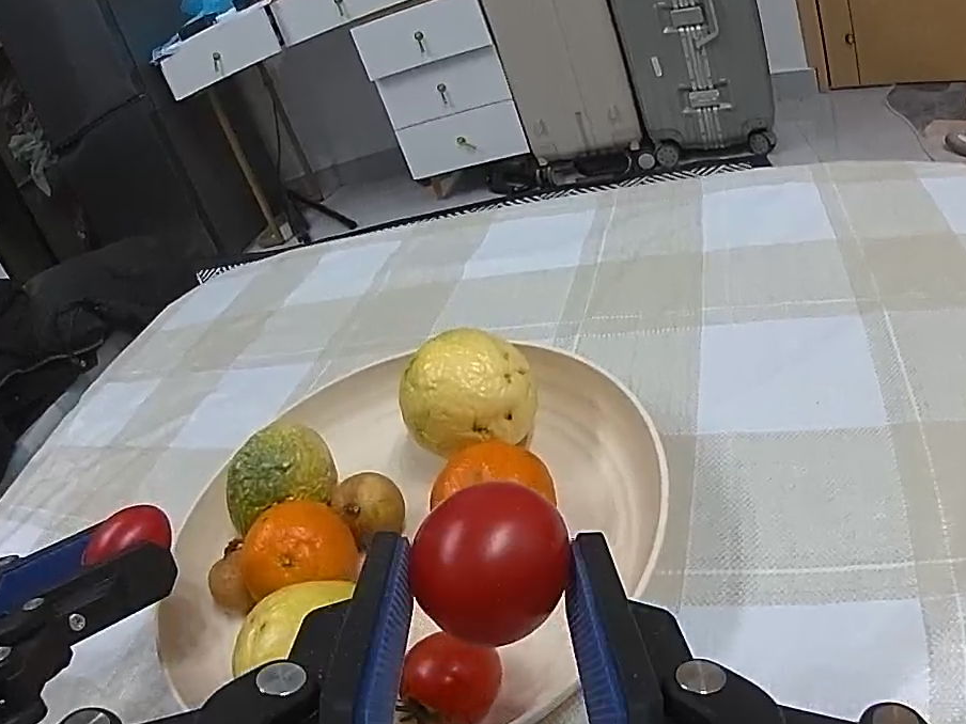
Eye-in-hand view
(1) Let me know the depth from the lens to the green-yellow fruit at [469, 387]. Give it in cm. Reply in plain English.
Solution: Measured from the camera, the green-yellow fruit at [469, 387] is 23.7cm away.
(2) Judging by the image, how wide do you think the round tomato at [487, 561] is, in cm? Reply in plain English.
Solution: The round tomato at [487, 561] measures 2.8cm across.
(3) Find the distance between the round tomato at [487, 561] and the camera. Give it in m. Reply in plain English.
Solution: Along the camera's viewing axis, the round tomato at [487, 561] is 0.112m out.
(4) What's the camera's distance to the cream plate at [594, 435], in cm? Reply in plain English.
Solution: The camera sees the cream plate at [594, 435] at a depth of 25.1cm.
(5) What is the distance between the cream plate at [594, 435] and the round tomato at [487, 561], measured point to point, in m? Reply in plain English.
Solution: The Euclidean distance from the cream plate at [594, 435] to the round tomato at [487, 561] measures 0.146m.
